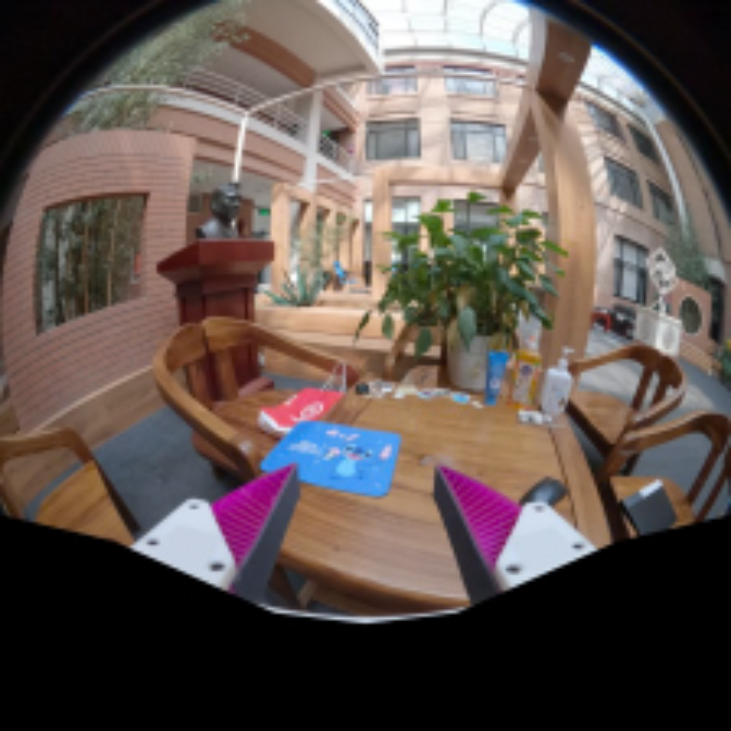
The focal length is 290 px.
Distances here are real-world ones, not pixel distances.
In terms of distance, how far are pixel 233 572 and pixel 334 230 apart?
704.3 cm

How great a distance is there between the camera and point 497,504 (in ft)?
0.35

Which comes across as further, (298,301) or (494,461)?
(298,301)

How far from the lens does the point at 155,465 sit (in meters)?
1.15

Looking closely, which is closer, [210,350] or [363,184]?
[210,350]

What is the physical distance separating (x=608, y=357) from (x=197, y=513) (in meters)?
1.79

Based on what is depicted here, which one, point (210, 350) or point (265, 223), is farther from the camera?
point (265, 223)

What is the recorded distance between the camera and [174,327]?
1835 millimetres

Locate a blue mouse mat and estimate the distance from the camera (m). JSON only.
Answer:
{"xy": [334, 455], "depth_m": 0.568}

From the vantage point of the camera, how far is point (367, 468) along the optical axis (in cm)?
53.1

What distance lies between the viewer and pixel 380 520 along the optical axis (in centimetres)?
40.9

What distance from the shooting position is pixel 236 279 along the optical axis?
1.61 metres

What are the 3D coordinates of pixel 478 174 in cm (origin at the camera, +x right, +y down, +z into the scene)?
(188.5, -319.3, 372.2)

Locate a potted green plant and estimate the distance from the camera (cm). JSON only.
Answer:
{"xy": [461, 275], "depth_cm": 111.8}

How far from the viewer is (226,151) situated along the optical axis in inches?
134.39

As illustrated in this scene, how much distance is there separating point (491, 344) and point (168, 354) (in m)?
1.27

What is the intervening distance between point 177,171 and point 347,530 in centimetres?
247.5

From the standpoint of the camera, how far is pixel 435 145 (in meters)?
5.34

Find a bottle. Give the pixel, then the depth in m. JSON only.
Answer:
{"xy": [556, 386], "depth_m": 0.691}

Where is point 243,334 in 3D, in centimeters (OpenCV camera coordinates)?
(-54.8, -13.5, 119.1)

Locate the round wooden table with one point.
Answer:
(442, 458)
